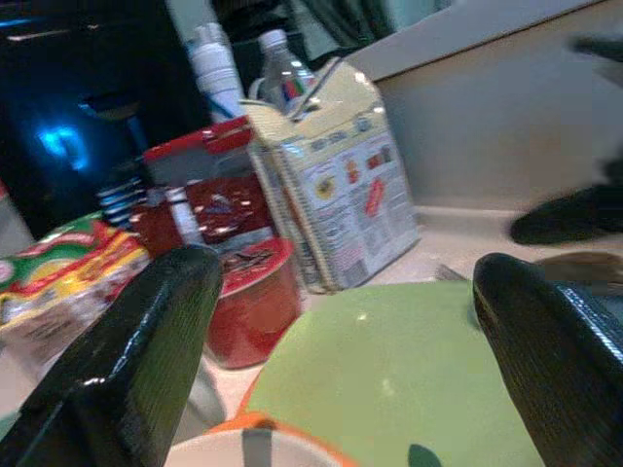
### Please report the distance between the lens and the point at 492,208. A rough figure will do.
Approximately 43 cm.

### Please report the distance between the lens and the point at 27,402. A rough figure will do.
Approximately 5 cm.

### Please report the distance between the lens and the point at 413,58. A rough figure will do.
Approximately 39 cm.

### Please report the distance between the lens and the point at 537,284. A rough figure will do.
Approximately 8 cm.

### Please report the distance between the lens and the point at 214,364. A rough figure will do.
Approximately 39 cm.

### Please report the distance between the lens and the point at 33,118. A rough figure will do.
Approximately 47 cm.

